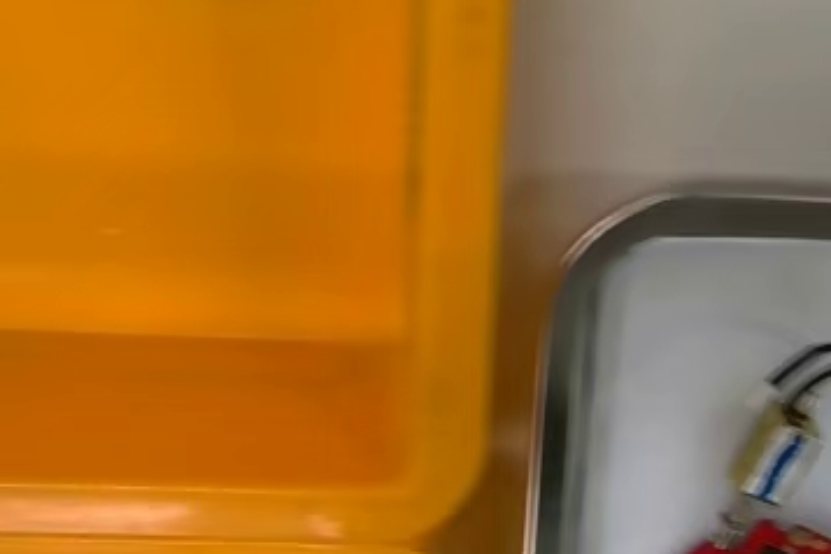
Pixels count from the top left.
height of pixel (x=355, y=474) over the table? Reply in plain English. Its height is 0.061 m.
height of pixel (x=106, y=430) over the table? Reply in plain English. Its height is 0.045 m.
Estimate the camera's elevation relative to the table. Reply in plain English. It's 0.255 m up.
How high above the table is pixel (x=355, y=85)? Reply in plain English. Its height is 0.000 m.
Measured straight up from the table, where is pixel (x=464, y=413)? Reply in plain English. It's 0.067 m up.
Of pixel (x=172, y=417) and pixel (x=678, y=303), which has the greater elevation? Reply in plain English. Pixel (x=172, y=417) is higher.
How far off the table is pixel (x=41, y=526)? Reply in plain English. It's 0.067 m up.
